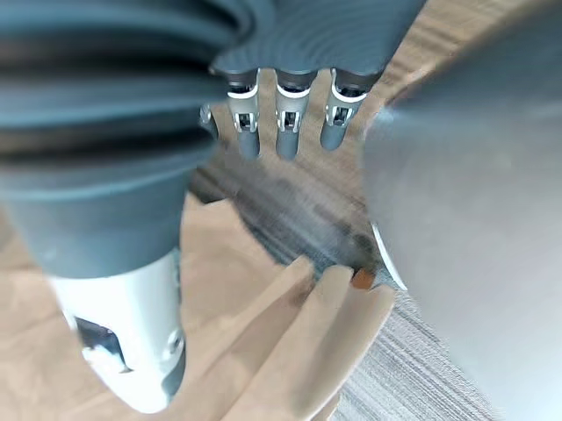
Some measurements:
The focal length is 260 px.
Of pixel (x=300, y=102) and pixel (x=162, y=318), the more distant from the viewpoint is pixel (x=300, y=102).
The camera sees pixel (x=168, y=304) at a depth of 7.1cm.
Comparing pixel (x=270, y=233) with pixel (x=291, y=24), the object at greater depth is pixel (x=270, y=233).
Along the camera's viewing axis, pixel (x=154, y=396) is 7.3cm out.
Pixel (x=289, y=30) appears at a camera distance of 6.4cm.
The Euclidean distance from pixel (x=154, y=396) to pixel (x=300, y=102) measures 13.9cm.
